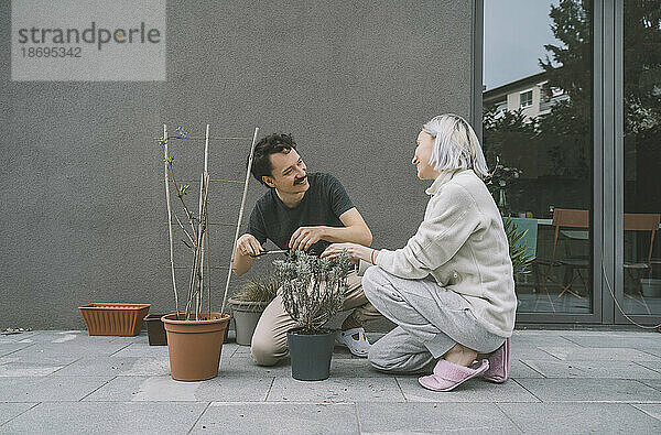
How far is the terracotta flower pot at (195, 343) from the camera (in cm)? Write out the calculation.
Edges: (194, 313), (194, 381)
Actual size ≈ 27.8 cm
Size in pixels = 381 - 313 = 68 px
Focal length ≈ 650 px
Distance = focal length × actual size / size in pixels = 650 × 27.8 / 68 = 265.7 cm
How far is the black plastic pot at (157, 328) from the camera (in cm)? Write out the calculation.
Edges: (153, 313), (158, 346)
Actual size ≈ 17.5 cm
Size in pixels = √((158 - 153)² + (346 - 313)²) = 33 px
Distance = focal length × actual size / size in pixels = 650 × 17.5 / 33 = 344.7 cm
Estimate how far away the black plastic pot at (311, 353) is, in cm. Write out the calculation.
Edges: (309, 333), (309, 381)
Actual size ≈ 19.7 cm
Size in pixels = 381 - 333 = 48 px
Distance = focal length × actual size / size in pixels = 650 × 19.7 / 48 = 266.8 cm
